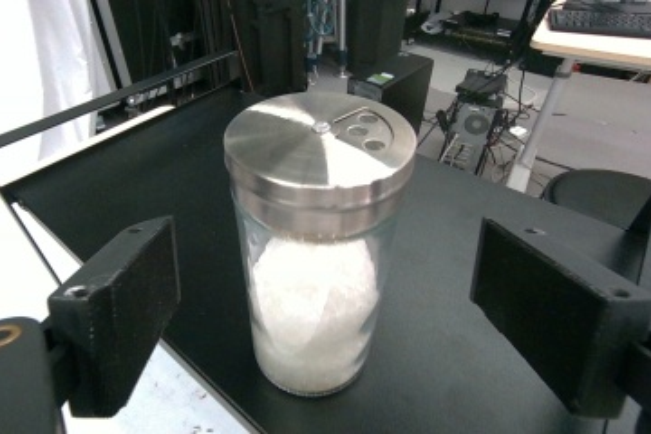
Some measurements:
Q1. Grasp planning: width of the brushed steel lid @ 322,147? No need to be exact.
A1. 4 cm

